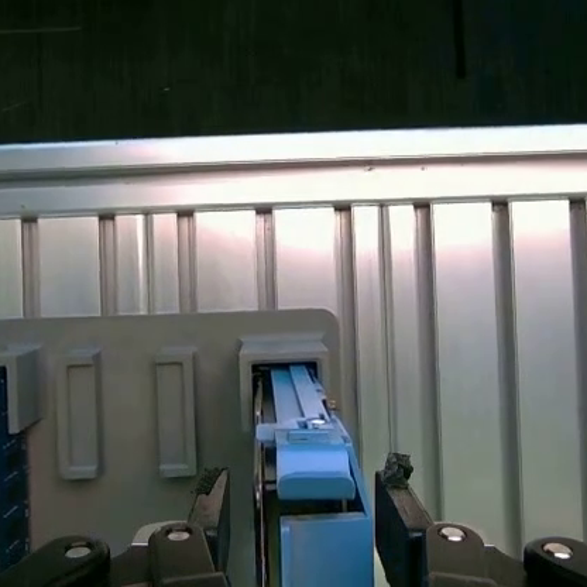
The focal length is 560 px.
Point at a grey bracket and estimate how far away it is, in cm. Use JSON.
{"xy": [175, 390], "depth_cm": 26.5}
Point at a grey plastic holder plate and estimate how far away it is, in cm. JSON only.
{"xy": [119, 452], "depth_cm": 27.0}
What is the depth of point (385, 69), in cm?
110.4
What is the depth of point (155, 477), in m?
0.270
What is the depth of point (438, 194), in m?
0.282
